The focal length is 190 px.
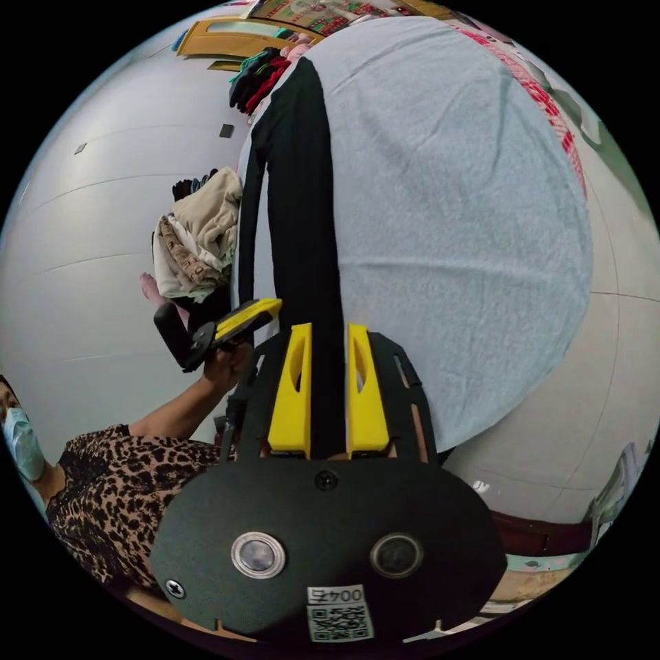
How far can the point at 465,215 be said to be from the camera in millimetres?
94

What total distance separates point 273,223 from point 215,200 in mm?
594

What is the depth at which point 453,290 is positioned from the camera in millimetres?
113

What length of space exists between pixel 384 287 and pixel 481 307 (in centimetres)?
8.6

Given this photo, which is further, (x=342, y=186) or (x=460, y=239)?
(x=342, y=186)

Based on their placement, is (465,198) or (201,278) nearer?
(465,198)

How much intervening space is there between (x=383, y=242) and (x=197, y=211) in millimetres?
836

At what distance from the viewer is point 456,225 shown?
0.333 ft

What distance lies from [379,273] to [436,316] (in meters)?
0.068

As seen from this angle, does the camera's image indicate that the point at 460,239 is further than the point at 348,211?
No

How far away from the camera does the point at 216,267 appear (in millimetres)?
650

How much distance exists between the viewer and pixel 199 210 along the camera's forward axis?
57.5 centimetres

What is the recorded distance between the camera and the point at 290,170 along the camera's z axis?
0.840 feet

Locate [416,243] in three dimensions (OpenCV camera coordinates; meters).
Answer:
(0.069, -0.073, 0.131)

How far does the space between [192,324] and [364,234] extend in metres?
0.865

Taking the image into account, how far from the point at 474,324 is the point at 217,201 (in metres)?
0.949

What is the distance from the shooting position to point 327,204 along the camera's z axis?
20.8 cm

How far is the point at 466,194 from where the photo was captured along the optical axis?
89mm

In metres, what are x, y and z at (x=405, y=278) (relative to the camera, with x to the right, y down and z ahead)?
(0.063, -0.047, 0.146)

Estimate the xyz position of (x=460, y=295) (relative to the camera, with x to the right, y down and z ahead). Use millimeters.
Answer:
(88, -27, 109)

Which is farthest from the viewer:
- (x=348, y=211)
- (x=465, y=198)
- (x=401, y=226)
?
(x=348, y=211)

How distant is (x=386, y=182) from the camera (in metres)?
0.138

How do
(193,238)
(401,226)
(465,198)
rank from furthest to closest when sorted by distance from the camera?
(193,238) → (401,226) → (465,198)
